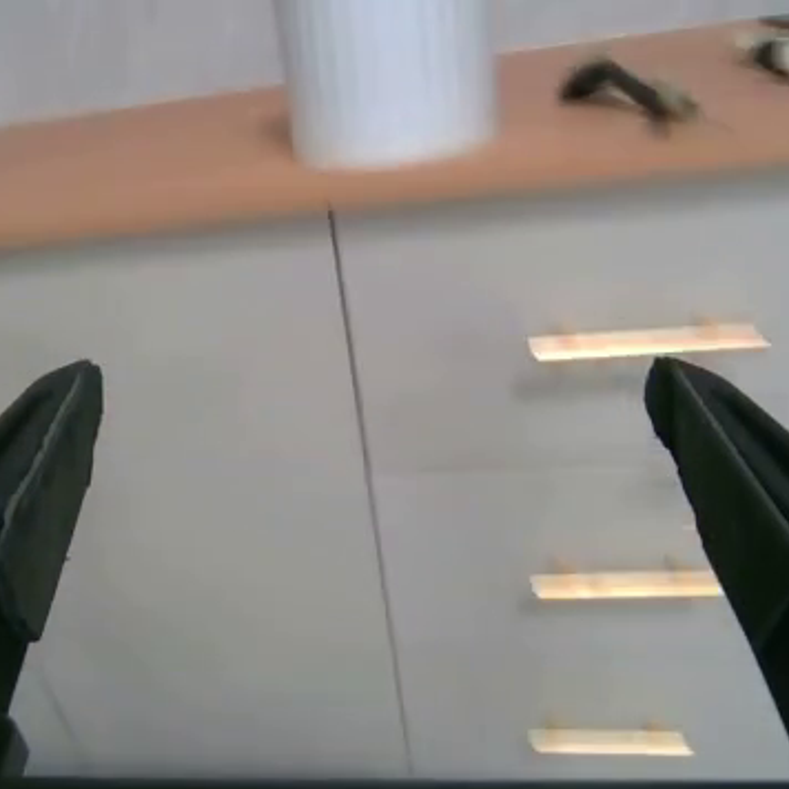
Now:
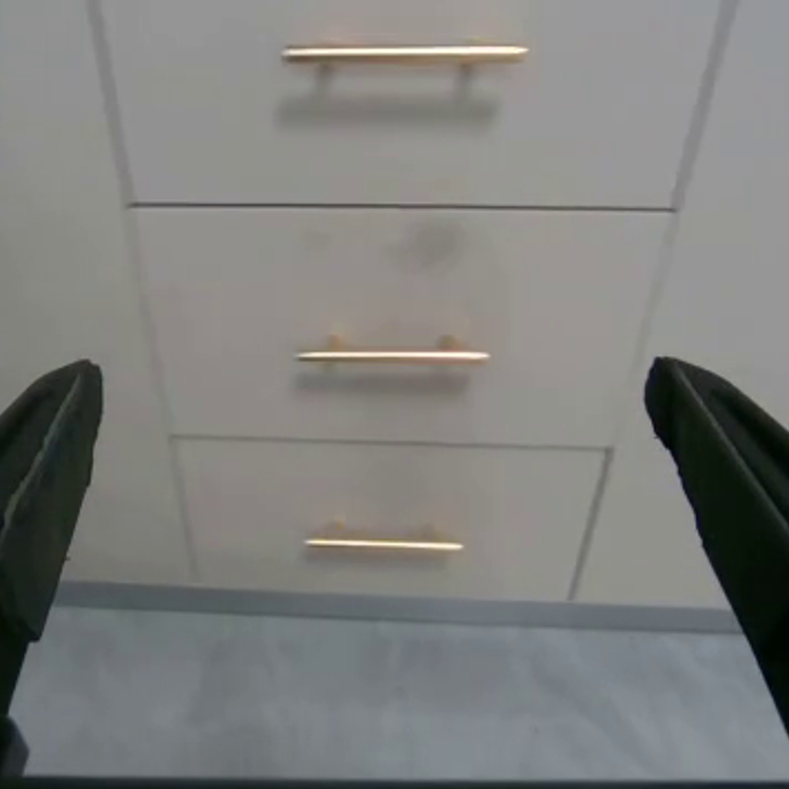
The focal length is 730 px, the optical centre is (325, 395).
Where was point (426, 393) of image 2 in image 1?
[653, 622]
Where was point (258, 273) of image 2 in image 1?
[492, 533]
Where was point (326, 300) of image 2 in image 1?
[557, 551]
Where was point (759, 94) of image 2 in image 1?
out of view
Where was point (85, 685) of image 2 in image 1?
out of view
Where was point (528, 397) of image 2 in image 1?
hidden
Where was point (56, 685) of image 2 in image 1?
out of view
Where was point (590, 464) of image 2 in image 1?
out of view
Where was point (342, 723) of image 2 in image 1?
out of view
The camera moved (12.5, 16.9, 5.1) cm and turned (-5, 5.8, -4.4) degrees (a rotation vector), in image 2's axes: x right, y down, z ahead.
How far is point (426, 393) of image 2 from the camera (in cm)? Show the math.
Same point in image 1: (653, 622)
Lens distortion: small
Without the rotation = (653, 622) rotated by (5, -5.8, 4.4) degrees = (547, 567)
Parallax in y = 567 − 393 = 174 px
Pixels from centre = 567 − 395 = 172 px
Depth = (focal length × move down − pixels from centre × move ahead) ÷ parallax = (730 × 16.9 − 172 × 5.1) ÷ 174 = (12337 − 877.2) ÷ 174 = 11459.8 ÷ 174 = 65.9 cm
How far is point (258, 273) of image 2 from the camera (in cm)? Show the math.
Same point in image 1: (492, 533)
Lens distortion: small
Without the rotation = (492, 533) rotated by (5, -5.8, 4.4) degrees = (406, 475)
Parallax in y = 475 − 273 = 202 px
Pixels from centre = 475 − 395 = 80 px
Depth = (focal length × move down − pixels from centre × move ahead) ÷ parallax = (730 × 16.9 − 80 × 5.1) ÷ 202 = (12337 − 408) ÷ 202 = 11929 ÷ 202 = 59.1 cm
